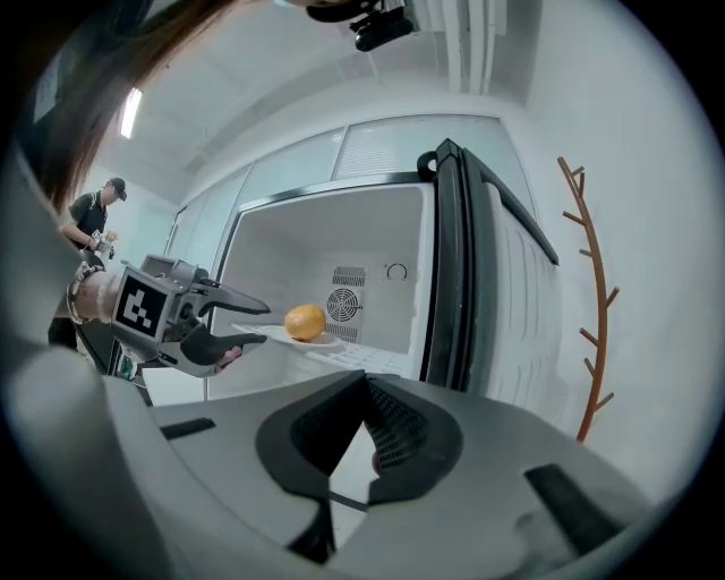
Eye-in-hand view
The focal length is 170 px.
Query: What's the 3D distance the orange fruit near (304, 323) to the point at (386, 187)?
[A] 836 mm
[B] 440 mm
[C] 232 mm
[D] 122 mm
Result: C
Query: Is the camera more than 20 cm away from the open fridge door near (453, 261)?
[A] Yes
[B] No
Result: B
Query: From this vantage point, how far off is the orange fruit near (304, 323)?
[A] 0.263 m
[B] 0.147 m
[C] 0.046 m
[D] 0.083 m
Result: A
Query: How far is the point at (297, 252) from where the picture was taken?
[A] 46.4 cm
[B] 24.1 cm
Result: A
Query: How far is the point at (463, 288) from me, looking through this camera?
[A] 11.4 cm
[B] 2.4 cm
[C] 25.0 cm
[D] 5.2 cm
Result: A
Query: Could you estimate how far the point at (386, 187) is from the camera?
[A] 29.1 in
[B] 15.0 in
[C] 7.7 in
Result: C
